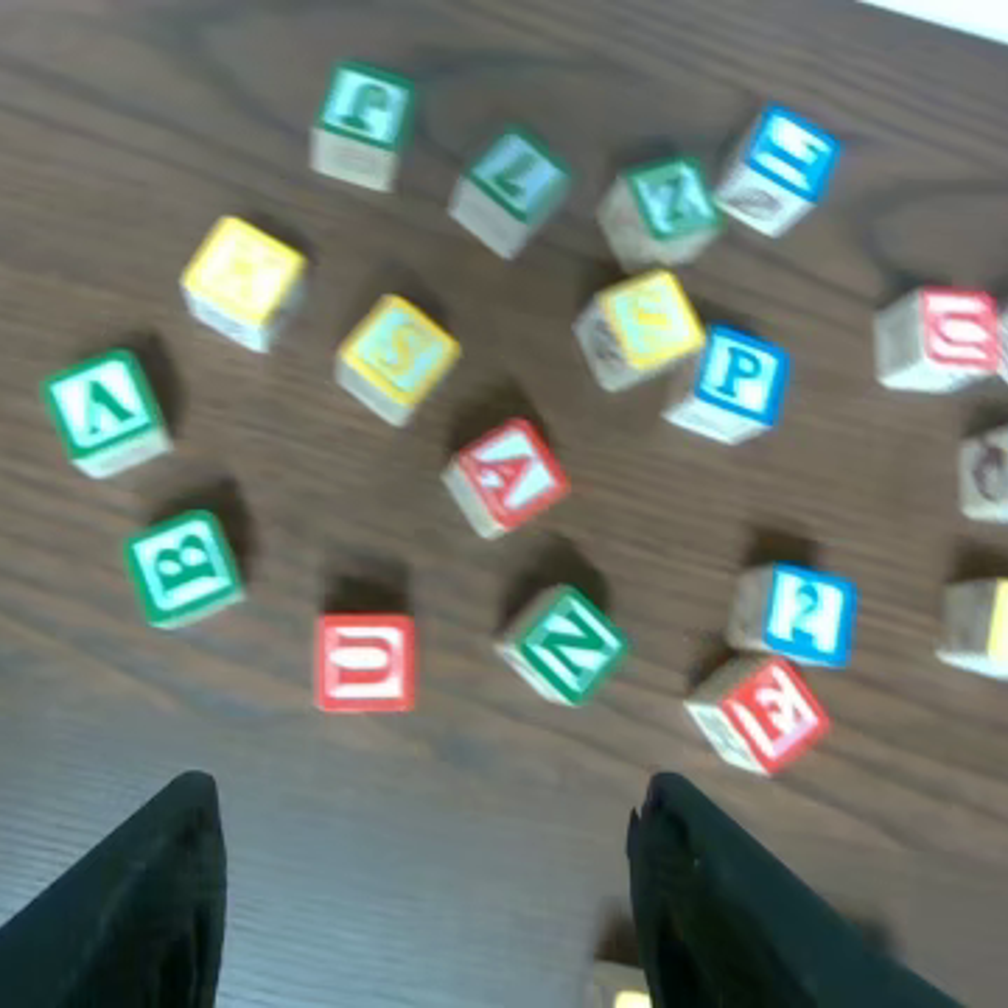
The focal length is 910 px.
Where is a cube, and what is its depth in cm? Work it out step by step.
Location: (399, 351)
Edges: (355, 328), (432, 389)
Span in pixels = √((432 - 355)² + (389 - 328)²) = 98 px
Physical span ≈ 3.4 cm
Distance from the camera = focal length × physical span / span in pixels = 910 × 3.4 / 98 = 31.6 cm
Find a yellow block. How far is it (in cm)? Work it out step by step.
Location: (648, 309)
Edges: (636, 279), (670, 359)
Span in pixels = √((670 - 636)² + (359 - 279)²) = 87 px
Physical span ≈ 3.1 cm
Distance from the camera = focal length × physical span / span in pixels = 910 × 3.1 / 87 = 32.4 cm
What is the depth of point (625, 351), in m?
0.32
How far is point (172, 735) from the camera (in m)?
0.31
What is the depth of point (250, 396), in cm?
33.3
